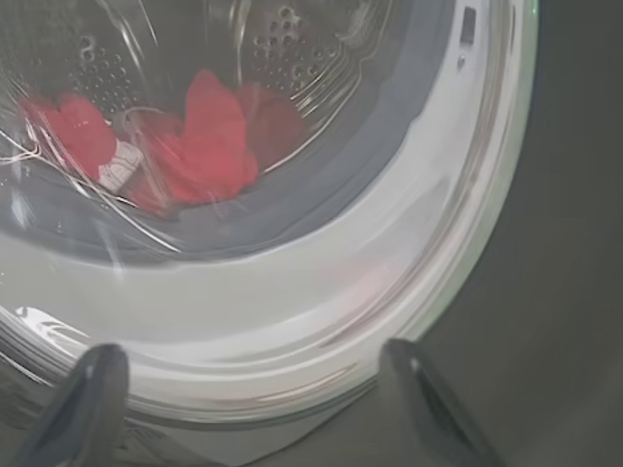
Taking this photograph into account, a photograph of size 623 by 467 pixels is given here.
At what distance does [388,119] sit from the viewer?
377 millimetres

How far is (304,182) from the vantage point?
0.409 m

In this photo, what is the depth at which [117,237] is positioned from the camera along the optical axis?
39.6 cm

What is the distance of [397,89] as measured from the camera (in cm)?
36.9
